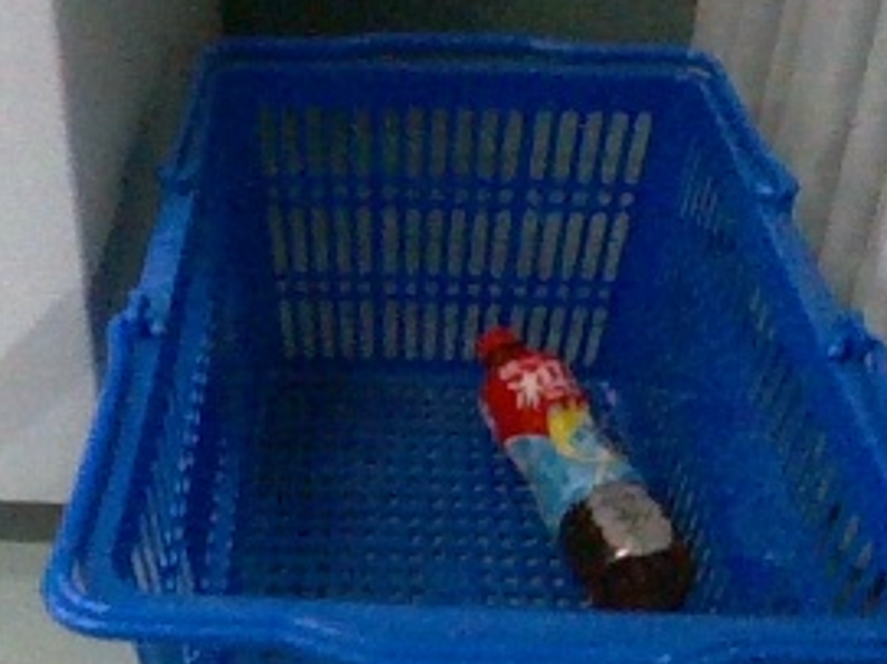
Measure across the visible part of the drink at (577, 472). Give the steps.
Real size ~ 5.4 cm
Opposite edges: (535, 500), (613, 450)
Apparent size = sqrt((613 - 535)**2 + (500 - 450)**2) = 93 px
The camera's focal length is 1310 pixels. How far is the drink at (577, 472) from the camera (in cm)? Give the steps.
Depth = focal length * real size / apparent size = 1310 * 5.4 / 93 = 76.1 cm
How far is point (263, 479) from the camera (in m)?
0.845
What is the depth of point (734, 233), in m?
0.699
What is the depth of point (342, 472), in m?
0.845
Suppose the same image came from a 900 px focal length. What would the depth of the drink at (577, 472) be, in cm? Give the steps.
Depth = focal length * real size / apparent size = 900 * 5.4 / 93 = 52.3 cm
